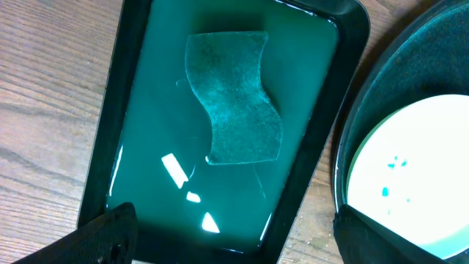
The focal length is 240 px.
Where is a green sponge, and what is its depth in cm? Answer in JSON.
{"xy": [223, 53], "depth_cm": 19.3}
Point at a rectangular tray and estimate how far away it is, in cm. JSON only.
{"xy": [158, 249], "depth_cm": 24.6}
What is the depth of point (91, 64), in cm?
21.6
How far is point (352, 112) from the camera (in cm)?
23.2
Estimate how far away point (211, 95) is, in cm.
20.6
